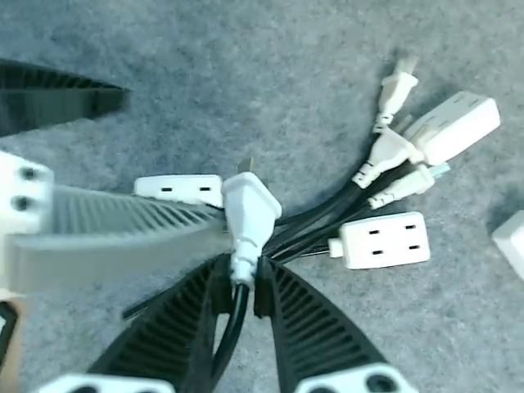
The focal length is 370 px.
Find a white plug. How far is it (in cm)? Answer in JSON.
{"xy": [248, 211], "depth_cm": 13.6}
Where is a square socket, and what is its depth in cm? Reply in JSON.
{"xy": [385, 240], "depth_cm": 21.9}
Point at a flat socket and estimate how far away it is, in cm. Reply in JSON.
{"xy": [178, 188], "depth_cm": 21.9}
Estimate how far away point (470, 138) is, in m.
0.232
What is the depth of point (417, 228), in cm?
22.0
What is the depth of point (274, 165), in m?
0.243
